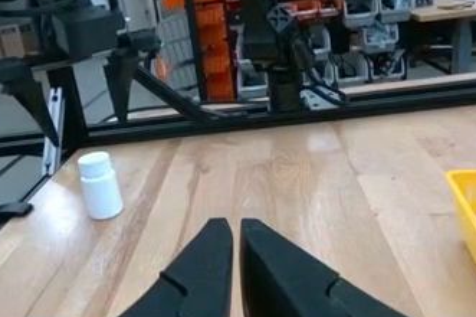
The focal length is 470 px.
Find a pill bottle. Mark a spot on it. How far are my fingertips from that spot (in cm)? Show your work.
Where the fingertips would meet: at (230, 235), depth: about 10.9 cm
Pill bottle: at (95, 169), depth: about 52.3 cm
Ahead = object depth - fingertip depth = 52.3 - 10.9 = 41.4 cm
Right of the fingertips: about -11.1 cm
Down from the fingertips: about -0.4 cm
Total distance = sqrt(ahead^2 + right^2 + down^2) = sqrt(41.4^2 + (-11.1)^2 + (-0.4)^2) = 42.9 cm
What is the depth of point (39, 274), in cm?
45.2
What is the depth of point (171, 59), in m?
2.800
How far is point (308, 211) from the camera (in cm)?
48.3
